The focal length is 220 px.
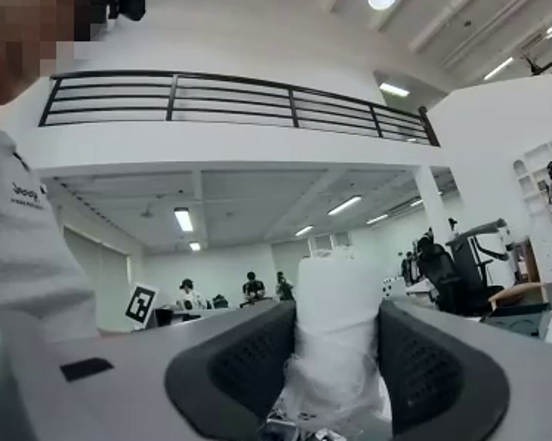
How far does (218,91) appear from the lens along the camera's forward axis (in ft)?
8.383

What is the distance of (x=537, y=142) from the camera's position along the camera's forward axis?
1.617 meters

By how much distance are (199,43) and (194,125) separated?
1.667 m

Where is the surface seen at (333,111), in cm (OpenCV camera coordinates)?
(81.7, -165.3, 304.7)

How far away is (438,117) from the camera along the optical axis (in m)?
3.251

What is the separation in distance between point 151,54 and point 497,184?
5456mm

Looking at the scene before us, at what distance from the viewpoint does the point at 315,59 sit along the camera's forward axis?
3234 mm

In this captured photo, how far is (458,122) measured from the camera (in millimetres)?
2875

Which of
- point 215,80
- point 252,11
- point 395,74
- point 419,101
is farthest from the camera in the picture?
point 419,101

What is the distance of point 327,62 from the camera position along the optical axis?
10.832ft

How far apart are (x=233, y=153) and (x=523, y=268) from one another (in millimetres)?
3881

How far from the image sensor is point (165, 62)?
246.9cm

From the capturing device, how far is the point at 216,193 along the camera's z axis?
136.25 inches

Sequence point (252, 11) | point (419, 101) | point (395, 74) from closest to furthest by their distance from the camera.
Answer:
1. point (252, 11)
2. point (395, 74)
3. point (419, 101)

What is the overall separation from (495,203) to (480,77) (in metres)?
5.726

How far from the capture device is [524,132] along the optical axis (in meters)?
1.780

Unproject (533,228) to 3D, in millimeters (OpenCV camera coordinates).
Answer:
(3630, 266, 1873)

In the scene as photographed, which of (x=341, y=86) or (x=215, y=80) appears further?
(x=341, y=86)

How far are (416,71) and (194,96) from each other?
5097 millimetres

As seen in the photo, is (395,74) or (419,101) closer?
(395,74)

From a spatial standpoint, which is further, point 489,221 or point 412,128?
point 412,128

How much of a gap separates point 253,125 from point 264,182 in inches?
45.05

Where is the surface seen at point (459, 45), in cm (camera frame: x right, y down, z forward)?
(492.9, -502.7, 371.2)
